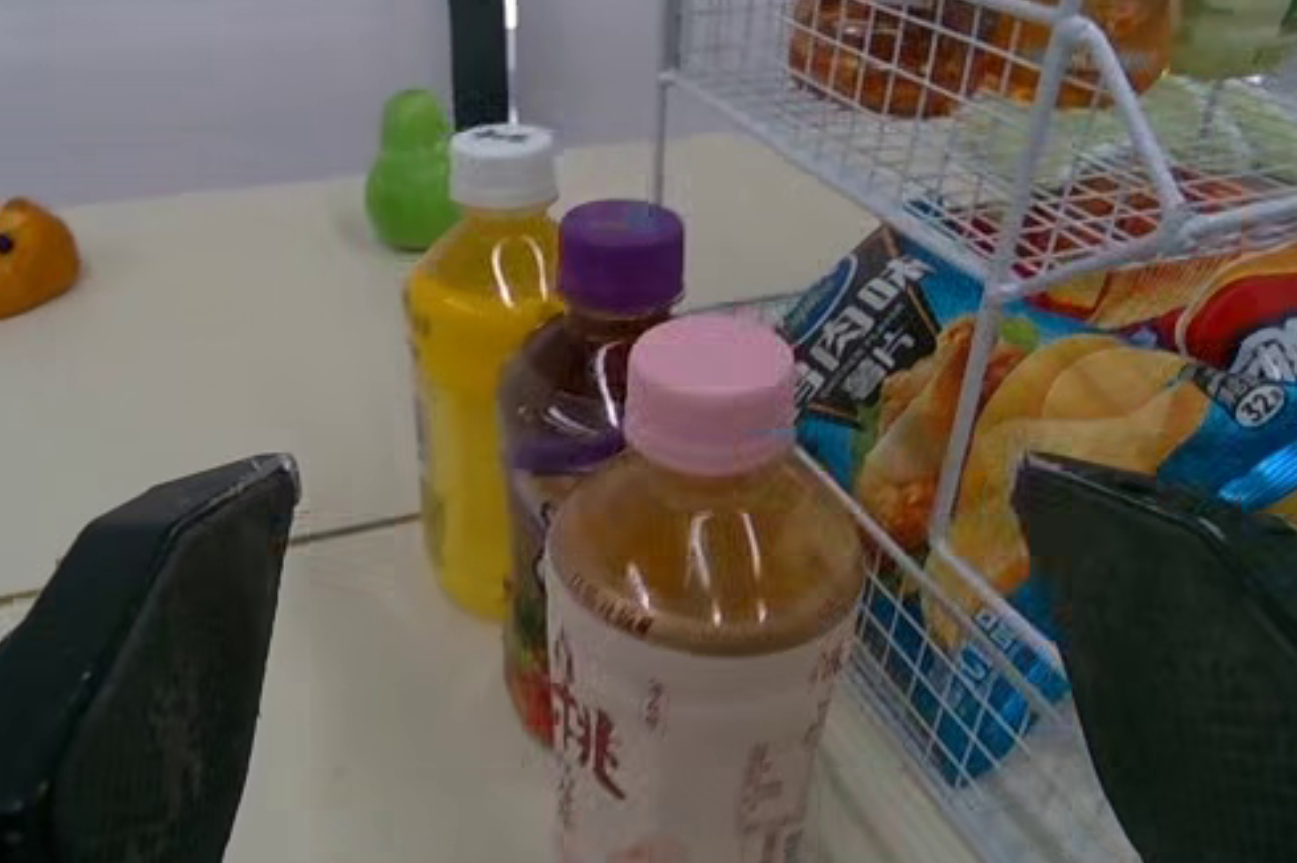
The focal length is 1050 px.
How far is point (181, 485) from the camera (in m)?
0.088
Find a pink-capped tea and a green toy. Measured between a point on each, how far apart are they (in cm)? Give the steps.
Pink-capped tea: pixel (697, 652), depth ≈ 18.3 cm
Green toy: pixel (408, 168), depth ≈ 57.9 cm
Difference across the image ≈ 20.1 cm
Depth difference = 57.9 - 18.3 = 39.6 cm
Straight-line distance = √(difference across the image² + depth difference²) = √(20.1² + 39.6²) = 44.4 cm
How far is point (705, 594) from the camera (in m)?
0.184
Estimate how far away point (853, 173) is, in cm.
27.7
